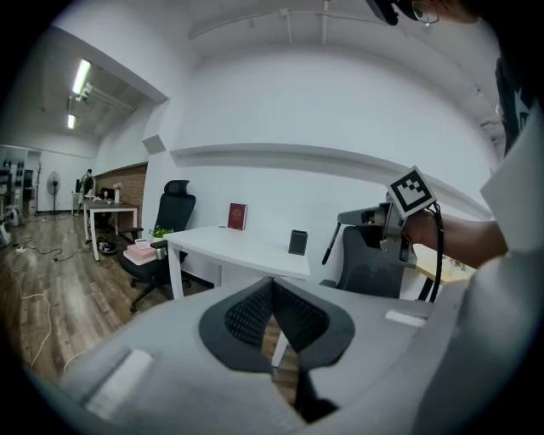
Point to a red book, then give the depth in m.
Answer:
(238,216), 1.081 m

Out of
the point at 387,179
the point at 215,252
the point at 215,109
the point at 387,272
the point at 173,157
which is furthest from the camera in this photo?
the point at 173,157

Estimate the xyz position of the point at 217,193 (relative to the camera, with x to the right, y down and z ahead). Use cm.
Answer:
(-53.9, -22.6, 119.1)

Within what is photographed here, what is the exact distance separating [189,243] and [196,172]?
0.98 metres

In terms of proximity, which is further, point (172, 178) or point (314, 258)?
point (172, 178)

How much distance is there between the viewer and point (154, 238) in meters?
0.92

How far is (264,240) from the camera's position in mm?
858

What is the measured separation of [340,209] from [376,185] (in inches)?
16.18

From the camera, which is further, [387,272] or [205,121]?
[205,121]

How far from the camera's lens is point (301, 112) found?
860 mm

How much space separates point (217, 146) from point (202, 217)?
71.9cm

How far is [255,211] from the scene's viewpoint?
1.12 m

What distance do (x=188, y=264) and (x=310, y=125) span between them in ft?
6.12

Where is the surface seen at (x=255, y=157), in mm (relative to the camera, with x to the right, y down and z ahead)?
(-153, -538, 1106)

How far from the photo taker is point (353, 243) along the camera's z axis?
0.85 m

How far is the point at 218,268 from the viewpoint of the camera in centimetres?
118.3

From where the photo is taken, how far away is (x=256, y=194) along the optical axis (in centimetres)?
111.7

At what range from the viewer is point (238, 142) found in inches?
37.84
